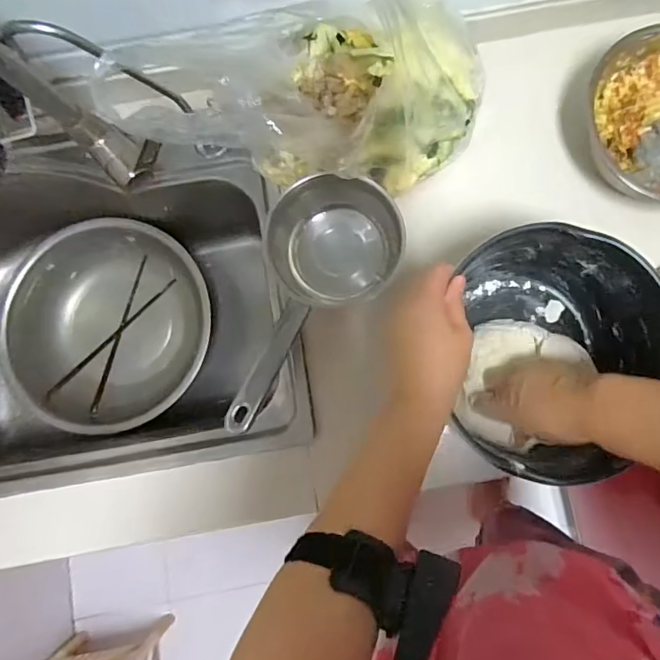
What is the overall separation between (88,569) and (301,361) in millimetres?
1230

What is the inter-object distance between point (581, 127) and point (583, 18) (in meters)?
0.257

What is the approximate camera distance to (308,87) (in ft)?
1.755

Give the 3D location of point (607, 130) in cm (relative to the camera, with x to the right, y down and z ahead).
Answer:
(33.6, -24.1, 53.3)

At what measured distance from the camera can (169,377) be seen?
2.697 feet

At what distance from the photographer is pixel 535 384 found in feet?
1.434

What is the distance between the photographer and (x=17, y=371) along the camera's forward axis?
2.492 ft

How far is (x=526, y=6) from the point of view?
0.658 meters

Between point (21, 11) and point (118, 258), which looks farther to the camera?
point (118, 258)

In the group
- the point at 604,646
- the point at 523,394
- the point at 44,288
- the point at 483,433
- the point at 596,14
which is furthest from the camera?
the point at 44,288

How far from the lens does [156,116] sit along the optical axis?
404 mm

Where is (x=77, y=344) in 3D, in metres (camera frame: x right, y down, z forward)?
(-0.385, 0.018, 0.791)

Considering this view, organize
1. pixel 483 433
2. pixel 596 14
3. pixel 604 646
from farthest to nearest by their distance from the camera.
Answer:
1. pixel 596 14
2. pixel 483 433
3. pixel 604 646

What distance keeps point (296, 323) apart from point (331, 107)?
0.246m

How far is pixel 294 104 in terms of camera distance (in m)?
0.502

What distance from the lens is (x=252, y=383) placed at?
52.1cm

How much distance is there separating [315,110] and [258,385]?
0.304 meters

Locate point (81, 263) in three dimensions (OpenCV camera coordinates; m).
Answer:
(-0.387, -0.108, 0.801)

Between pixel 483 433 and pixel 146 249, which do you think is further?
pixel 146 249

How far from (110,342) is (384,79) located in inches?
22.26

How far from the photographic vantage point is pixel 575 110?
0.536 meters

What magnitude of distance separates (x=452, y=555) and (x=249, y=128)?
1.636 feet

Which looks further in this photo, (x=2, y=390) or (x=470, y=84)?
(x=2, y=390)
